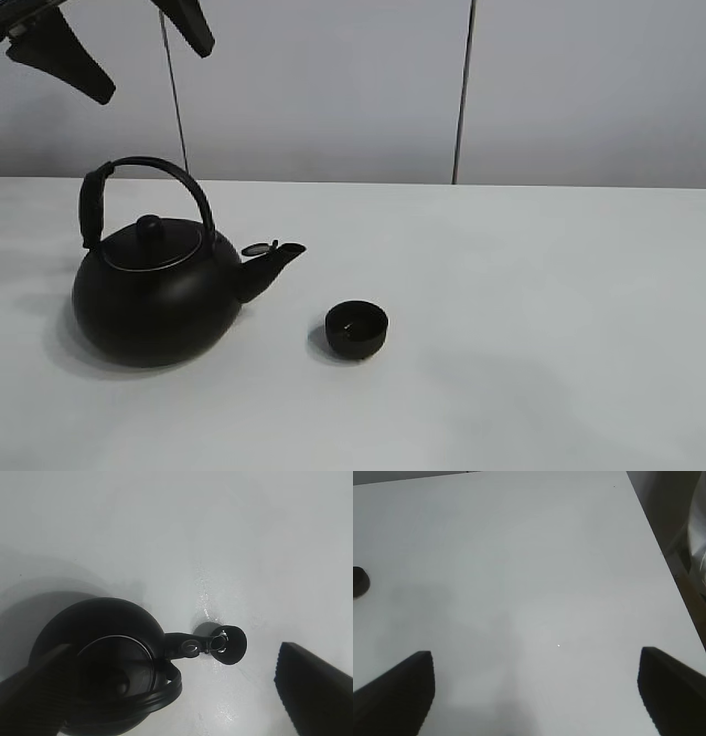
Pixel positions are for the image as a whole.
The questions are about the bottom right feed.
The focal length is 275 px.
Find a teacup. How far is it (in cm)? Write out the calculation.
Position in the image: (358, 581)
Endpoints: (361, 567), (361, 595)
Size in the image = 595 − 567 = 28 px
Actual size ≈ 4.8 cm
Depth = focal length × actual size / size in the image = 275 × 4.8 / 28 = 47.1 cm
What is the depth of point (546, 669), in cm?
39.4
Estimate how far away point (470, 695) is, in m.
0.380
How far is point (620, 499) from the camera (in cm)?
56.9
